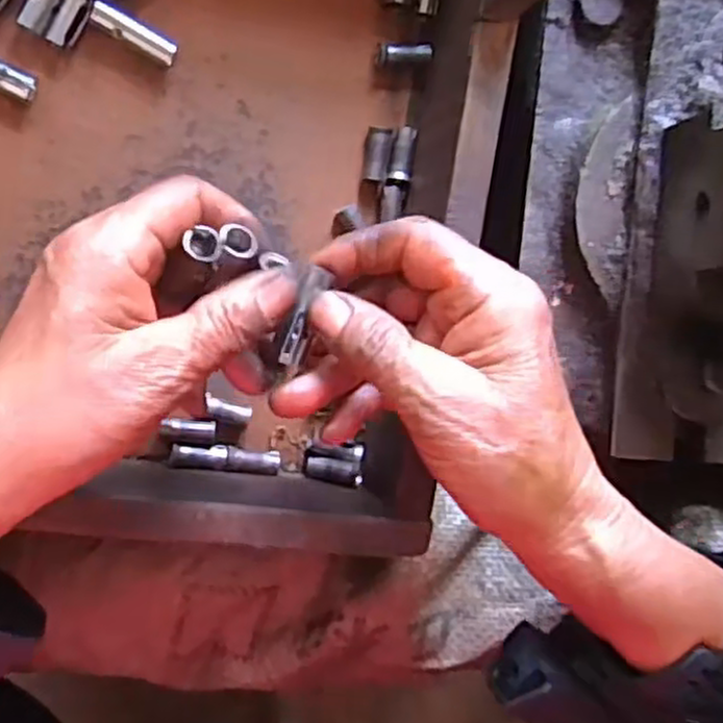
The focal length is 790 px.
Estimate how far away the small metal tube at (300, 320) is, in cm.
28.4
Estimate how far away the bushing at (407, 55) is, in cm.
35.5
